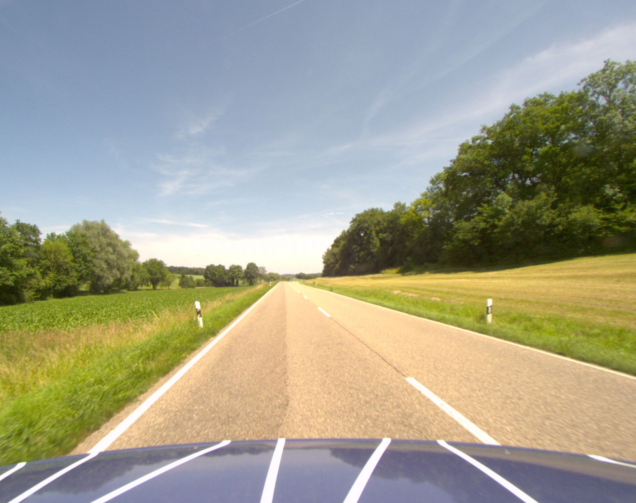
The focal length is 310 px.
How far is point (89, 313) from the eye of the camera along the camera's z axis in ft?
77.8

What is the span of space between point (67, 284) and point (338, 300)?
77403mm

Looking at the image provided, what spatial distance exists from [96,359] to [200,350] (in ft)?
12.0

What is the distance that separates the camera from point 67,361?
7105mm

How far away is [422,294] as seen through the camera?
2135 centimetres

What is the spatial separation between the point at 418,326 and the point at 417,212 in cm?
7121

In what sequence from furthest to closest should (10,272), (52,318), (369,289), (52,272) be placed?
(52,272), (10,272), (369,289), (52,318)

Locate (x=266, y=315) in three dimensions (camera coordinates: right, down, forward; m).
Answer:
(-2.36, 2.97, 14.06)

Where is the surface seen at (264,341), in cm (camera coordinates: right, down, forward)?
(-141, 242, 804)

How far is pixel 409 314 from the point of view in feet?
47.2

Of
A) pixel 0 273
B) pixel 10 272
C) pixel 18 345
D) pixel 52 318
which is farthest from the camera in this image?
pixel 10 272

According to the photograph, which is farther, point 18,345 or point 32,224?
point 32,224

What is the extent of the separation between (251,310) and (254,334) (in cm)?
729

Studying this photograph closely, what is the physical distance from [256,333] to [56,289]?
80545 millimetres

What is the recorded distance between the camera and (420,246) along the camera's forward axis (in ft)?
243

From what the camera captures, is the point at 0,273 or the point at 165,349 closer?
the point at 165,349

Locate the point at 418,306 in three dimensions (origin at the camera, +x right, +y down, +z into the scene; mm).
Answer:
(5664, 3158, 18132)

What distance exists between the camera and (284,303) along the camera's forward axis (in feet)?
64.6

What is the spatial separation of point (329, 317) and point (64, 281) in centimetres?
8030

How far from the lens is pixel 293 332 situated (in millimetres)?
9322

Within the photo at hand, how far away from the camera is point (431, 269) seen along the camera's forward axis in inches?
2244

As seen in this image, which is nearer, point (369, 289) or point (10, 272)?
point (369, 289)

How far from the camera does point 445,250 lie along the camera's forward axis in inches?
2585
